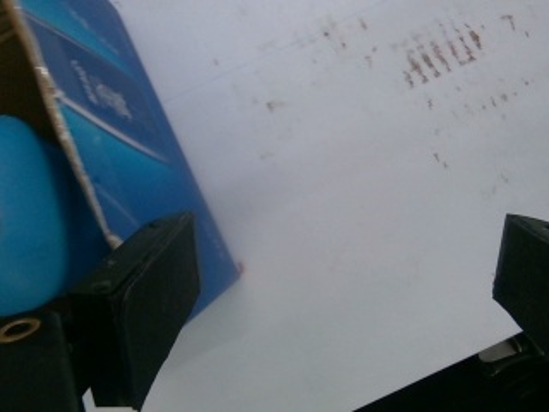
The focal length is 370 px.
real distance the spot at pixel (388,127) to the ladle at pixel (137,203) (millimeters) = Not visible.
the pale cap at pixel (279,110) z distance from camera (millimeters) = Not in frame.
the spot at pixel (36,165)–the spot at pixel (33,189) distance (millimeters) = 12
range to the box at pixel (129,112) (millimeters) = 227
